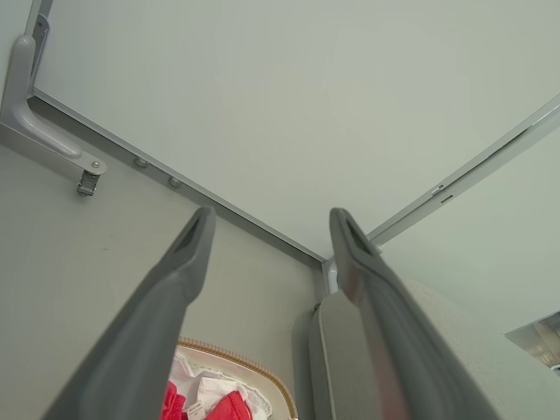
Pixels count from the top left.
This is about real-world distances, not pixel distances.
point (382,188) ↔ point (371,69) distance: 322 mm
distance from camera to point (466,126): 715 mm
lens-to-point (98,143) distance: 752 mm
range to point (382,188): 816 mm
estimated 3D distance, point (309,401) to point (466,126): 784 mm
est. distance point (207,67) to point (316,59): 236 mm
